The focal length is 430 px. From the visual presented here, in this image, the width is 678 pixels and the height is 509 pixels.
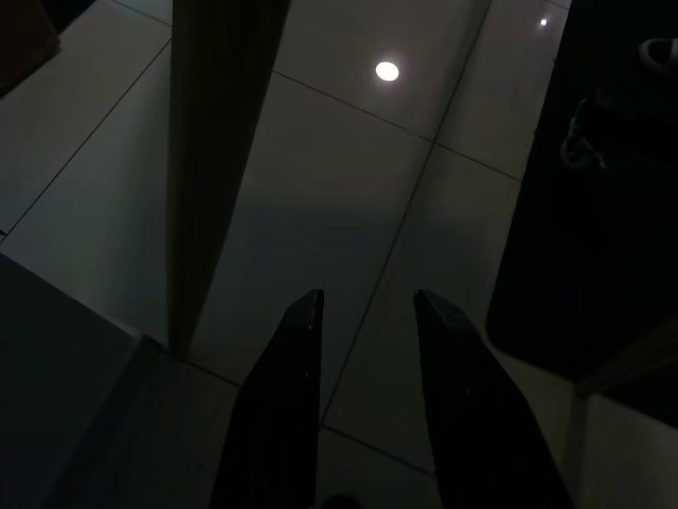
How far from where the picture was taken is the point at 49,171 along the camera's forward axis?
742 millimetres

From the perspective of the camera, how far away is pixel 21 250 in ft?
2.220

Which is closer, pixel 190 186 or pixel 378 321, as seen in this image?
pixel 190 186

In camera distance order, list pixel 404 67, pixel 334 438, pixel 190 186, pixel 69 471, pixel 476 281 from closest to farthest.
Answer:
pixel 190 186 < pixel 69 471 < pixel 334 438 < pixel 476 281 < pixel 404 67

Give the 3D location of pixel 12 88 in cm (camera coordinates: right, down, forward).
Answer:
(-63.1, -32.5, 79.8)

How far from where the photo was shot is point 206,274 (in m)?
0.383

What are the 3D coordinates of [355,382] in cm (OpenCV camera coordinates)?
(2.5, 19.9, 66.8)

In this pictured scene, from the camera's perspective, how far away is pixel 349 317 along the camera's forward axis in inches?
27.85

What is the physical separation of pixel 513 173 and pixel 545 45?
403 mm

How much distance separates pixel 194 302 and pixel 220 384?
241mm

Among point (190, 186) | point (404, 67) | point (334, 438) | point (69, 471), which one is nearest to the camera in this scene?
point (190, 186)

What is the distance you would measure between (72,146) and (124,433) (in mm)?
523

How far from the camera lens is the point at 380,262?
2.478ft

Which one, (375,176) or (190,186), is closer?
(190,186)

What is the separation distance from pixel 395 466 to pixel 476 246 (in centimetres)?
41.1

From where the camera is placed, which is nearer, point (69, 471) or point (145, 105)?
point (69, 471)

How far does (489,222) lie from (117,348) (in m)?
0.667

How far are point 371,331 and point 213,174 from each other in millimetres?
499

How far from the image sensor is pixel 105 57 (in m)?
0.839

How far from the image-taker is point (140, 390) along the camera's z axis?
60.8 centimetres

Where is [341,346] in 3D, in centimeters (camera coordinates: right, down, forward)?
(0.3, 14.6, 68.7)

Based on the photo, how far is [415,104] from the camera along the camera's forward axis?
2.929 feet

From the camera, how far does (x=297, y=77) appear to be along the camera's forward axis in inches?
34.55
